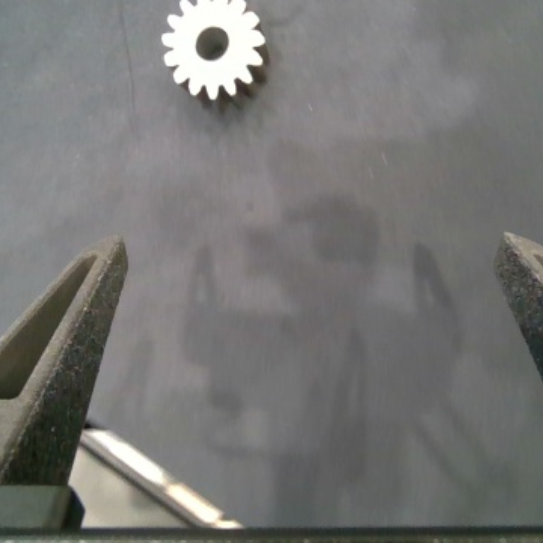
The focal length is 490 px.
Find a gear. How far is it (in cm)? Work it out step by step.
Location: (214, 42)
Endpoints: (169, 50), (264, 50)
Apparent span = 264 - 169 = 95 px
Actual span: about 4.3 cm
Distance = focal length * actual span / apparent span = 490 * 4.3 / 95 = 22.2 cm
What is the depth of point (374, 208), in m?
0.22
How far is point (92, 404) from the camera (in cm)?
25.2
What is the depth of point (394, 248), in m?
0.22
